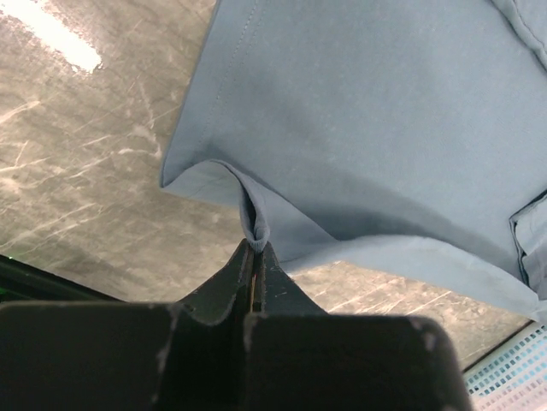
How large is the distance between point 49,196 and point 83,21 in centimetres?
10.3

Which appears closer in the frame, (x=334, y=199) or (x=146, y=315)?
(x=146, y=315)

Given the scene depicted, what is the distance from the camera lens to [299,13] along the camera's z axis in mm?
184

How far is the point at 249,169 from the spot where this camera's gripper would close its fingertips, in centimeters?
9.3

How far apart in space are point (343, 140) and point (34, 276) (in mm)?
235

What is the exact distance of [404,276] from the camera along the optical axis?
36.3cm

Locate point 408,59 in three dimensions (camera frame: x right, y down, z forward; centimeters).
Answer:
(9.0, -9.8, 21.9)

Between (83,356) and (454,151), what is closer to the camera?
(83,356)

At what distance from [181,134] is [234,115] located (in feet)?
0.11

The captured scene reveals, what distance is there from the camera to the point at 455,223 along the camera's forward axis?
1.108 feet

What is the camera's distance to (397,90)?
23.0cm

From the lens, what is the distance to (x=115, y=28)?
164mm

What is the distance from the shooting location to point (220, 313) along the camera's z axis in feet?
0.23

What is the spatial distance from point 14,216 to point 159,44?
5.37 inches

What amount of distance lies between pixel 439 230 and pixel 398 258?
0.173 feet

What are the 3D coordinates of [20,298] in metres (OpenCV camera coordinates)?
(-0.170, 0.061, 0.223)

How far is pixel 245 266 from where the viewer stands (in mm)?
108

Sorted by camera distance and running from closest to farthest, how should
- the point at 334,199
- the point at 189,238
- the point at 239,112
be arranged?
1. the point at 239,112
2. the point at 189,238
3. the point at 334,199

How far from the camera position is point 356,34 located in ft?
0.66

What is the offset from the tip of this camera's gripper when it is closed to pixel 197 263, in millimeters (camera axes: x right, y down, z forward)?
(-54, 26, 117)

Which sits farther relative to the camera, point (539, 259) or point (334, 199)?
point (539, 259)

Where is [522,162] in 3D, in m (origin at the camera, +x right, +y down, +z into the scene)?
(0.239, -0.043, 0.315)

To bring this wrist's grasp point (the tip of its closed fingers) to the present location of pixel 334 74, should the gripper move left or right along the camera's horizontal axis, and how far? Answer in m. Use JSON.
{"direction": "right", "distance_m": 0.045}

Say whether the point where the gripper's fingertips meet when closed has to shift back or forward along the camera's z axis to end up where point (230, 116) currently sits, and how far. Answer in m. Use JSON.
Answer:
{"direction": "forward", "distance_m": 0.056}

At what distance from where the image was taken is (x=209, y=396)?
0.185 feet

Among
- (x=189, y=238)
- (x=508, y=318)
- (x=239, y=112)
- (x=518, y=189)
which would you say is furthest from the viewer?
(x=508, y=318)

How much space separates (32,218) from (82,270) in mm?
51
